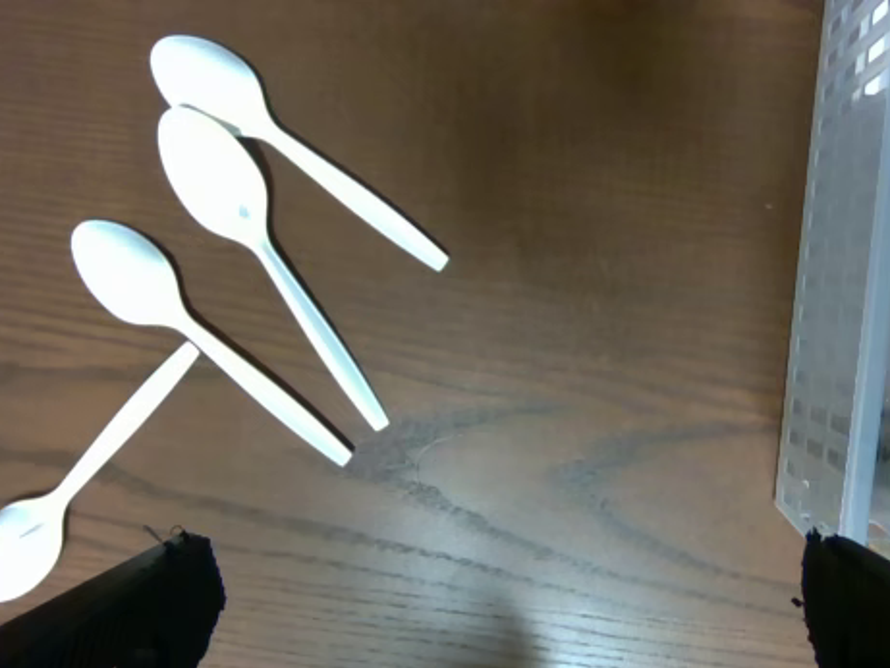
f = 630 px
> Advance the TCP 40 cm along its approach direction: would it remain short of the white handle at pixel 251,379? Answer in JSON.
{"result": false}
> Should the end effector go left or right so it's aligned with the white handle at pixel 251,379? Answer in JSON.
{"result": "left"}
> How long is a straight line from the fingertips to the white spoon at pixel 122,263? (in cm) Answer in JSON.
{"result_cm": 27}
